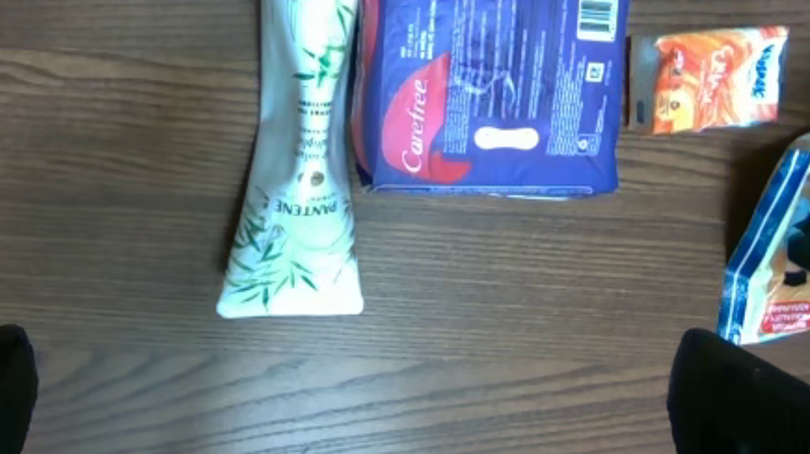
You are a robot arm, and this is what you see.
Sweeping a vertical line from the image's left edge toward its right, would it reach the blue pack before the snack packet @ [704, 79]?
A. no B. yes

B. yes

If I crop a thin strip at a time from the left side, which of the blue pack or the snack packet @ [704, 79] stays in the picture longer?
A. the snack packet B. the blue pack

A. the snack packet

